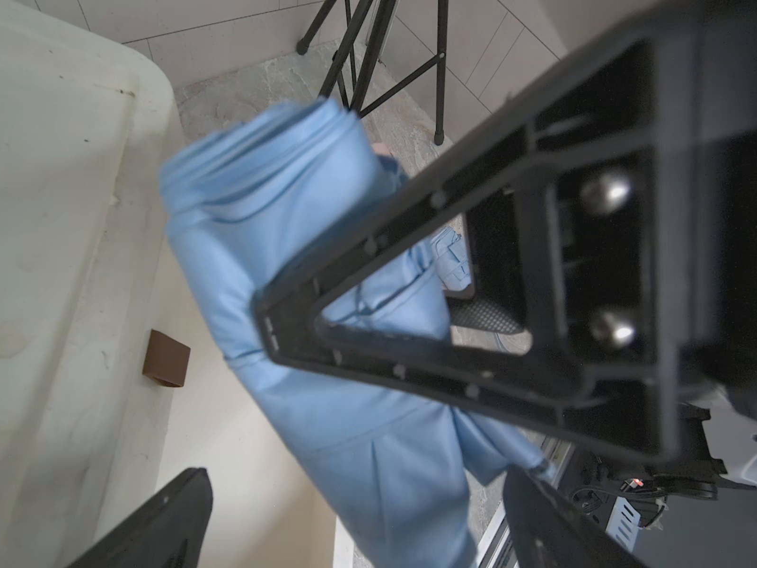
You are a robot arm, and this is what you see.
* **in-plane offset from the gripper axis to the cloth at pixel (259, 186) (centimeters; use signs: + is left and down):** +2.3, -7.6
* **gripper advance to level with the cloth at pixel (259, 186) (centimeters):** 1.5
